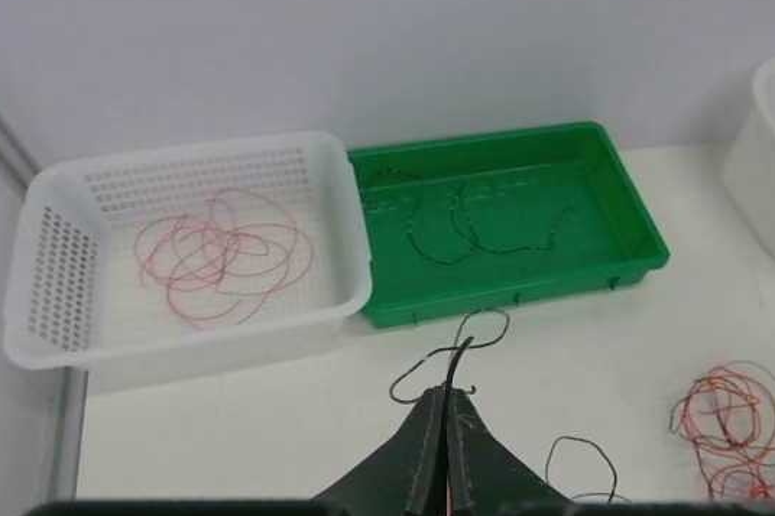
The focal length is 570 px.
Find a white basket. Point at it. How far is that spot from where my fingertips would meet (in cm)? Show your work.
Where the fingertips would meet: pixel (443, 399), depth ≈ 14.9 cm
White basket: pixel (78, 310), depth ≈ 62.8 cm
Forward = object depth - fingertip depth = 62.8 - 14.9 = 47.9 cm
Right of the fingertips ≈ -41.3 cm
Down from the fingertips ≈ -4.4 cm
Distance = √(forward² + right² + down²) = √(47.9² + (-41.3)² + (-4.4)²) = 63.4 cm
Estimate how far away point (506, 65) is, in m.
0.673
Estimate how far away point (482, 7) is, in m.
0.603
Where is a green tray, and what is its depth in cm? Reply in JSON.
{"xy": [512, 217], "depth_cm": 75.9}
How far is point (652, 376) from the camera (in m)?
0.657
